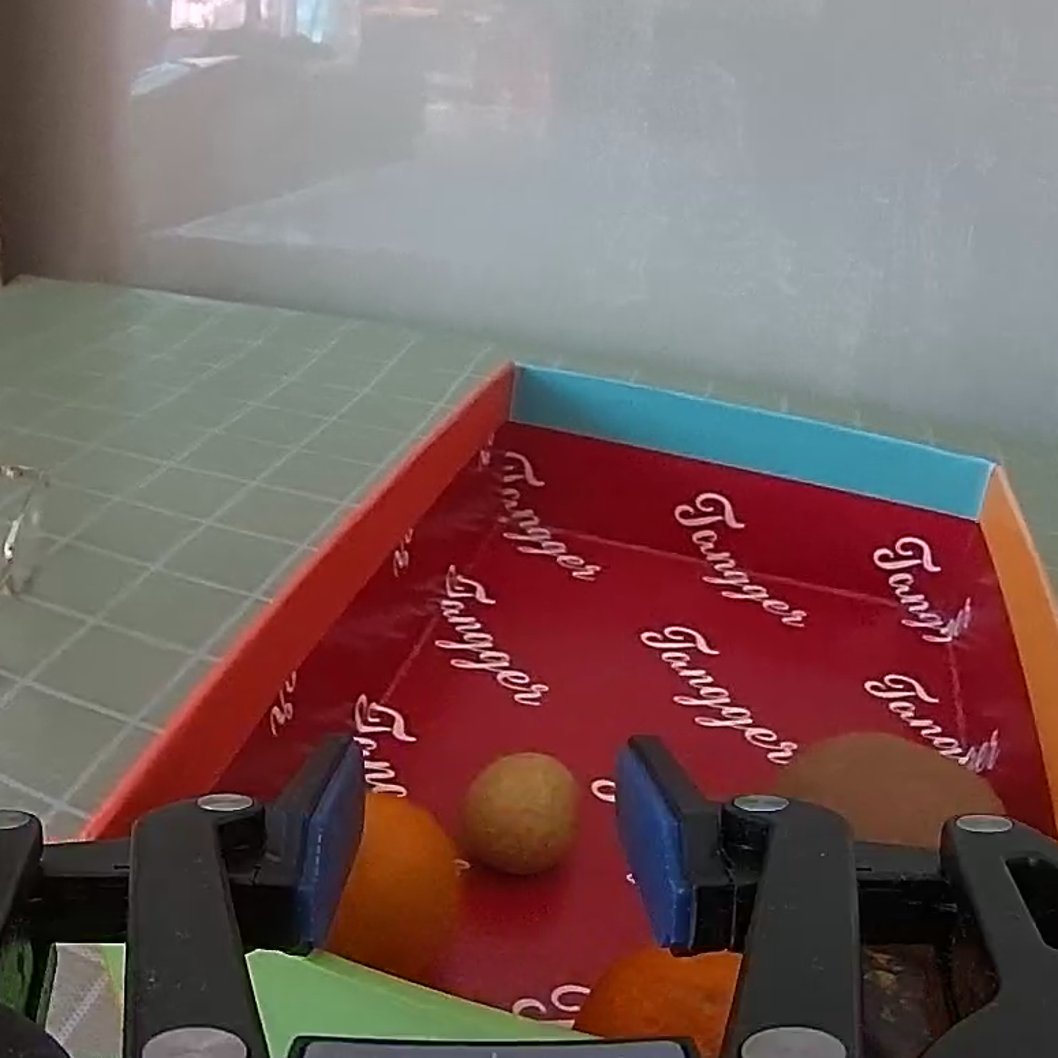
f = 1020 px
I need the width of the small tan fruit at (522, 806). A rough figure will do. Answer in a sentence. The small tan fruit at (522, 806) is approximately 1 inch in width.
